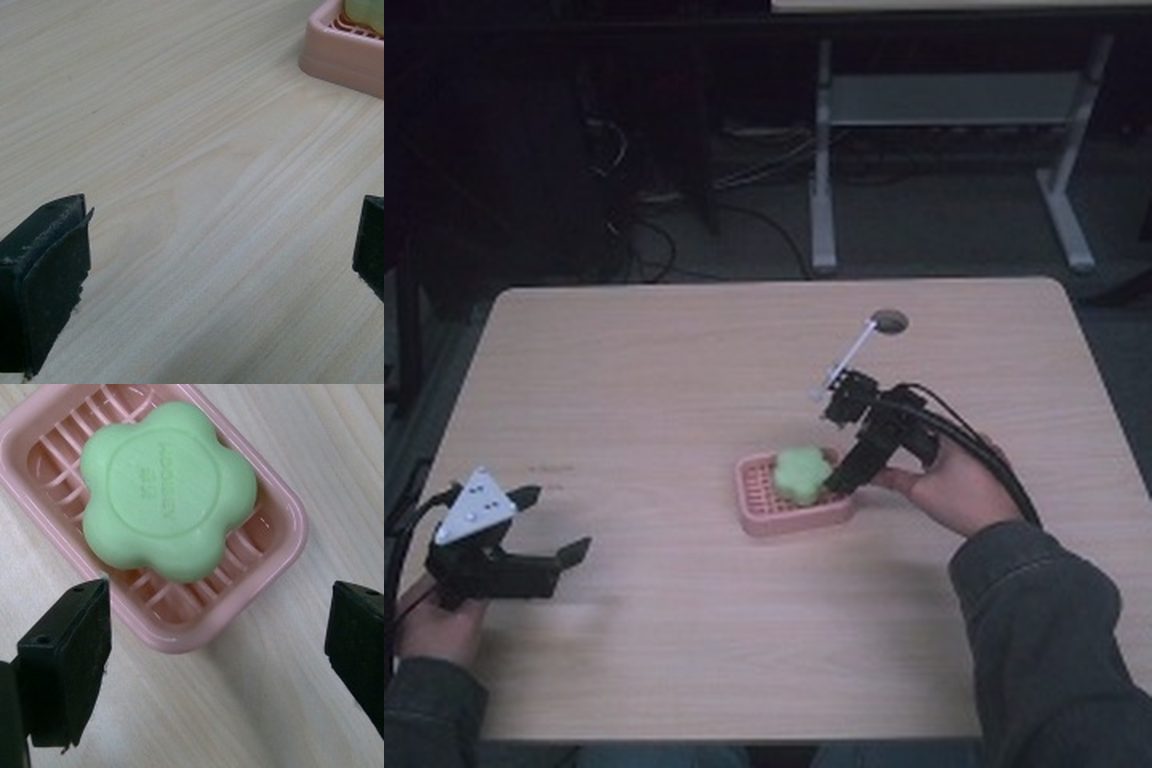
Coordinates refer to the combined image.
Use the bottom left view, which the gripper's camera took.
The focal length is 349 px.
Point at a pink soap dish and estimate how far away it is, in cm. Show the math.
Location: (55, 439)
Edge pixels: (71, 562), (226, 420)
Apparent size = sqrt((226 - 71)^2 + (562 - 420)^2) = 210 px
Physical size: about 8.2 cm
Distance from the camera = focal length * physical size / apparent size = 349 * 8.2 / 210 = 13.6 cm
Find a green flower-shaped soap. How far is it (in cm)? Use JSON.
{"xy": [167, 488], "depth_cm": 11.7}
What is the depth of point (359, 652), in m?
0.084
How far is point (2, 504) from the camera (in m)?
0.170
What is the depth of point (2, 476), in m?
0.136
